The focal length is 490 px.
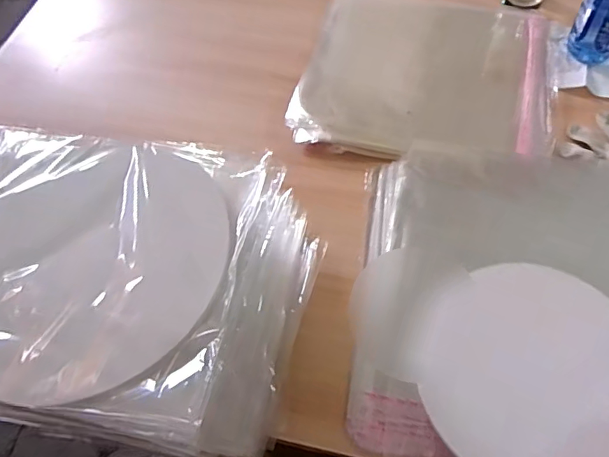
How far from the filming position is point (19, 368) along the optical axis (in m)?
0.398

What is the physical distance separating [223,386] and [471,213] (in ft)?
1.171

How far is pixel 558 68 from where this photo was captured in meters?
0.689

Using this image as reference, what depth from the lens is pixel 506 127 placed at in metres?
0.639

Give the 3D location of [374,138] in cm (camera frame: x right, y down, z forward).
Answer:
(9.8, -12.5, 67.0)

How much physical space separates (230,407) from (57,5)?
79.0 cm

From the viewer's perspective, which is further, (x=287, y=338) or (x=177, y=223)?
(x=287, y=338)

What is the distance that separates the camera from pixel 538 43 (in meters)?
0.706

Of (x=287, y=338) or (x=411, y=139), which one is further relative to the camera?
(x=411, y=139)

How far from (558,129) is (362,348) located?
40.4 cm

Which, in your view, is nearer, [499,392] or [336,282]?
[499,392]

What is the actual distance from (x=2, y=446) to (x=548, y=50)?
1.431m

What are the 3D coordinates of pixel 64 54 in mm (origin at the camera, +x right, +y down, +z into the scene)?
(-396, -292, 843)

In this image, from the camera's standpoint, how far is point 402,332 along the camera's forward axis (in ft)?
1.791

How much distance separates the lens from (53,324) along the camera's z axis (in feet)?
1.333

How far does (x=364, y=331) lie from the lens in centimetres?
55.3

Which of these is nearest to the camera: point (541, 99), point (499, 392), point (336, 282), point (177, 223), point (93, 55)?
point (177, 223)

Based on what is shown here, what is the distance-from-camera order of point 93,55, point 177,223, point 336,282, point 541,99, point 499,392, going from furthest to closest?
point 93,55 → point 541,99 → point 336,282 → point 499,392 → point 177,223

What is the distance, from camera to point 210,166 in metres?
0.486

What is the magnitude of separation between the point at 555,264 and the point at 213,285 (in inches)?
15.75

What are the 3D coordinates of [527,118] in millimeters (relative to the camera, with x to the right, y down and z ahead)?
(305, -150, 641)

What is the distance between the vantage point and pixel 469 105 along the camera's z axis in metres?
0.670

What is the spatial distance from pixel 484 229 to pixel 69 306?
1.467ft
